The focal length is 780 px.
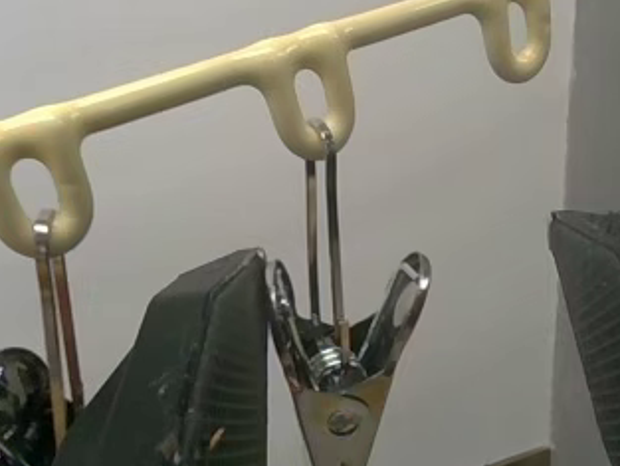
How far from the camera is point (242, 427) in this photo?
0.269 feet

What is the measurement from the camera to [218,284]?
8.9 cm

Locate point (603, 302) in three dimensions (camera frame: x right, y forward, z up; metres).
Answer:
(0.032, 0.084, -0.008)

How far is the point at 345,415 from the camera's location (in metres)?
0.120

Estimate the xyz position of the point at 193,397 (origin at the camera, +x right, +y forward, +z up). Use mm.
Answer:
(-10, 73, -15)

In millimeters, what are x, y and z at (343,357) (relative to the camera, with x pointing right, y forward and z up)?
(5, 111, -17)

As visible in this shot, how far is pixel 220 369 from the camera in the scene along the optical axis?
0.079 metres

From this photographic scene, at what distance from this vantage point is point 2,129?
109 millimetres

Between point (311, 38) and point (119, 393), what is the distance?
0.222 feet

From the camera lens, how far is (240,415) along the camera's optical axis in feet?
0.272

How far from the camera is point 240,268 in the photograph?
0.097m

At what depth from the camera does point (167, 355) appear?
0.078m

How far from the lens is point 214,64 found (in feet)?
0.390
